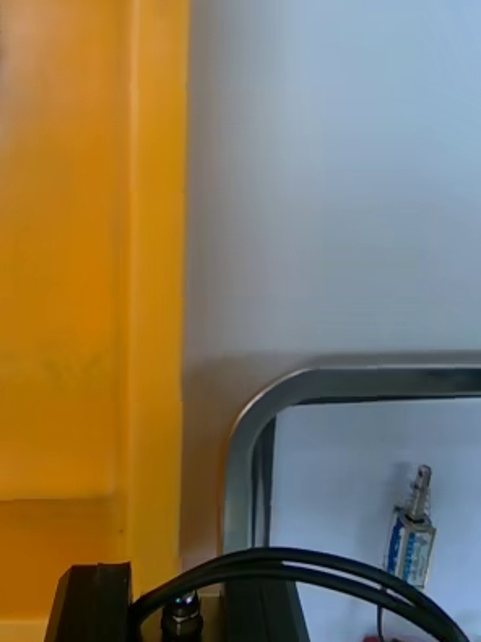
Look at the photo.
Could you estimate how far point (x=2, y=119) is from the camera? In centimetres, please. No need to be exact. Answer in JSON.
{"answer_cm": 22}
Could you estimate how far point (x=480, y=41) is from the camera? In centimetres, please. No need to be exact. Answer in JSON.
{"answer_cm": 25}
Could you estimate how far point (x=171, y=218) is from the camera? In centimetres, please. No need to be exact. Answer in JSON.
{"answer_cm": 18}
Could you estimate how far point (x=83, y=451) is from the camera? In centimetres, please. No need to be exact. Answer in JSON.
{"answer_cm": 26}
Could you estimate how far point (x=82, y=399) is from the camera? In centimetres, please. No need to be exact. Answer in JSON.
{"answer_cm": 26}
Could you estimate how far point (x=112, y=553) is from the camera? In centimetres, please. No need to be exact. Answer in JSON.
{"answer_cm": 24}
